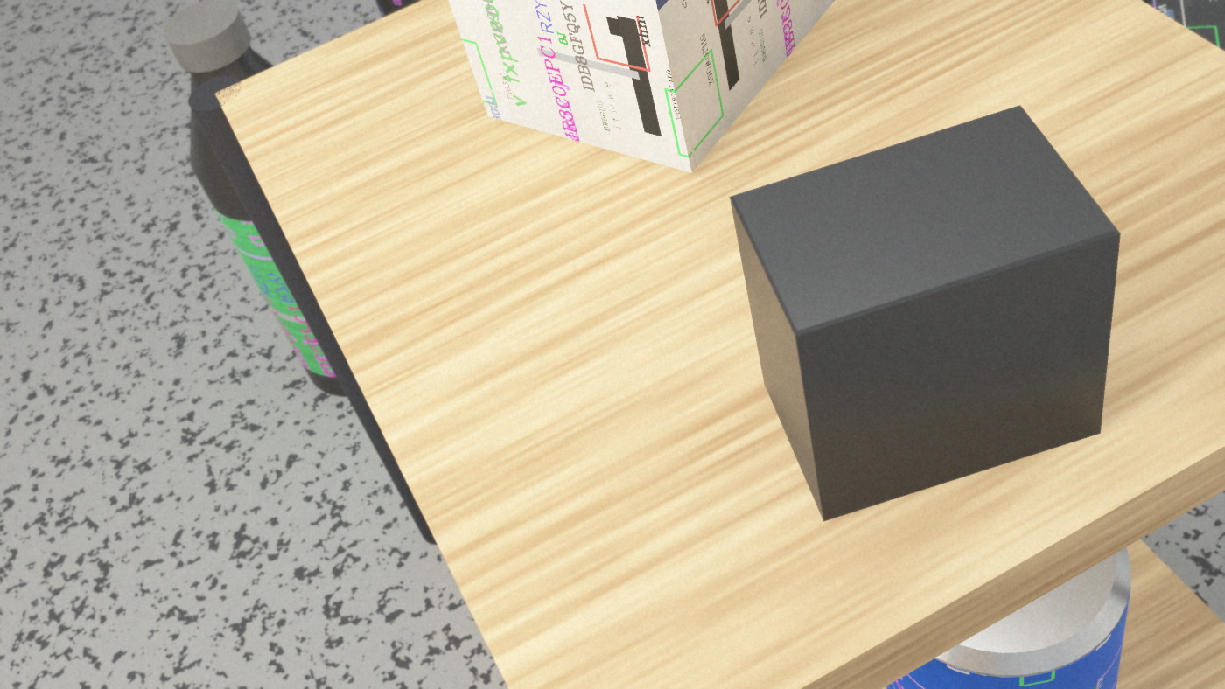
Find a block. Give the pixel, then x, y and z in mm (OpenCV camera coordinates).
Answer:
(929, 309), at (53, -6, 222)

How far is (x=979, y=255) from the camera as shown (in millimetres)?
223

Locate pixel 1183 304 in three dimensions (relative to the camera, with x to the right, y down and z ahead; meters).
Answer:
(0.118, -0.008, 0.276)

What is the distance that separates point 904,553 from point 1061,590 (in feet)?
0.371

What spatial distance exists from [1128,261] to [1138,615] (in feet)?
0.728

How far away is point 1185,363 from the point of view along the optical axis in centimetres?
26.7

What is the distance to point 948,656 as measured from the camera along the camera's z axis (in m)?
0.340

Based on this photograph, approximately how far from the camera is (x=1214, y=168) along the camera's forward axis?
30.1cm

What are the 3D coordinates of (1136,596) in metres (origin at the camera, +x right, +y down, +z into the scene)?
(0.184, 0.088, 0.470)

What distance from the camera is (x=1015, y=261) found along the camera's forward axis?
220mm

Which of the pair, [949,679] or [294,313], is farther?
[294,313]

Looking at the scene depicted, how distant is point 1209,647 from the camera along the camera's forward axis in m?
0.452

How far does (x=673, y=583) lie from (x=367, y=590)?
0.328m

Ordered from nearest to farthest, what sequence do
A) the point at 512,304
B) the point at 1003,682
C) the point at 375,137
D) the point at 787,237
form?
the point at 787,237
the point at 512,304
the point at 1003,682
the point at 375,137

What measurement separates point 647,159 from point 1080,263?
0.140m

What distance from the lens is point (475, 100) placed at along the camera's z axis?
0.375m

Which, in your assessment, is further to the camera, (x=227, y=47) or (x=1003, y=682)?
(x=227, y=47)

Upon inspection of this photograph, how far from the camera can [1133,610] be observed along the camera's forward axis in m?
0.467
